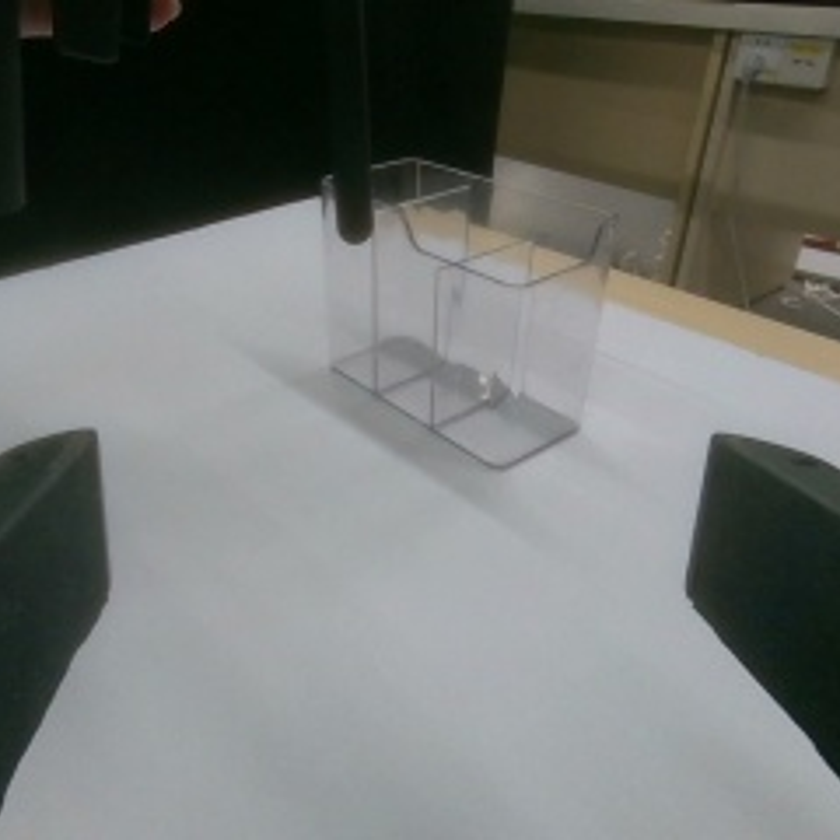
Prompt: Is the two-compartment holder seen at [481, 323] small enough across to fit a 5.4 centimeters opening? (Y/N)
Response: N

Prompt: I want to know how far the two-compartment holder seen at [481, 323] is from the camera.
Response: Approximately 30.5 centimeters.

